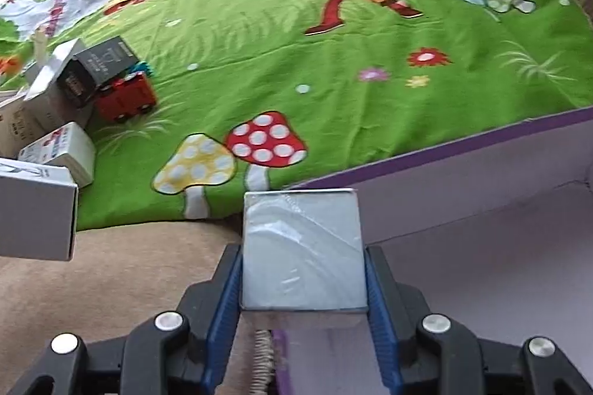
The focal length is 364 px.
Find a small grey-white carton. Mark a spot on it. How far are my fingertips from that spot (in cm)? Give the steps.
Where the fingertips would meet: at (308, 258), depth ≈ 12.9 cm
Small grey-white carton: at (304, 252), depth ≈ 11.3 cm
Forward = object depth - fingertip depth = 11.3 - 12.9 = -1.6 cm
Right of the fingertips ≈ -0.1 cm
Down from the fingertips ≈ -0.7 cm
Straight-line distance = √(forward² + right² + down²) = √((-1.6)² + (-0.1)² + (-0.7)²) = 1.7 cm
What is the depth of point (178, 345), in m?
0.07
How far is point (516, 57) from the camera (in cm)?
25.1
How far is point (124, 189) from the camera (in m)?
0.25
